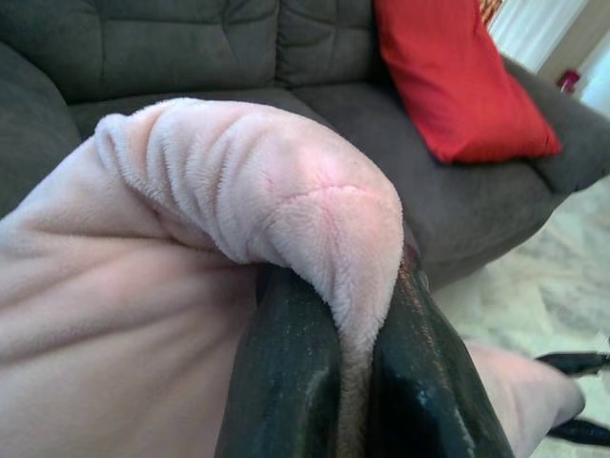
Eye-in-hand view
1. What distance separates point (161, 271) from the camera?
Close to 0.097 m.
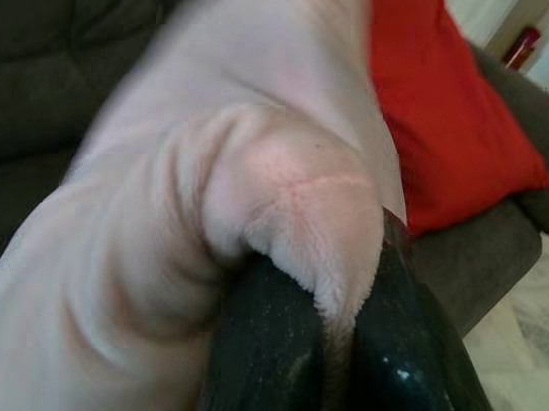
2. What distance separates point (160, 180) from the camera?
Close to 0.070 m.
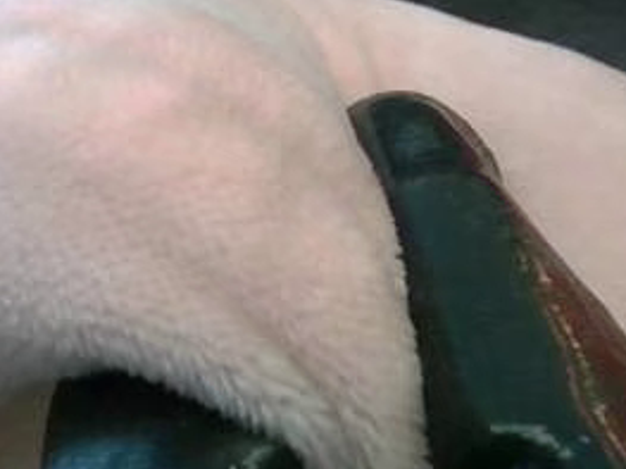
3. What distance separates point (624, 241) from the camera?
Close to 0.094 m.
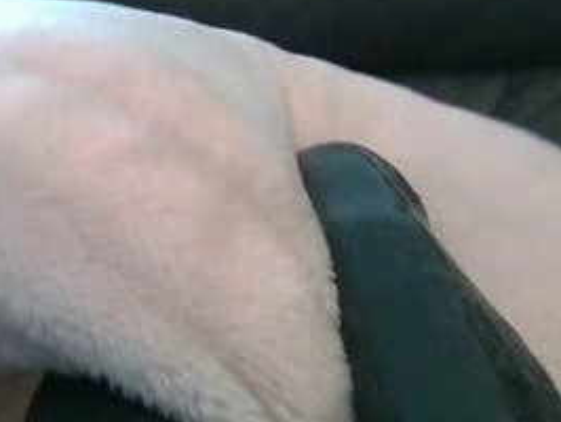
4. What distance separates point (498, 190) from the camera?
Close to 0.104 m.
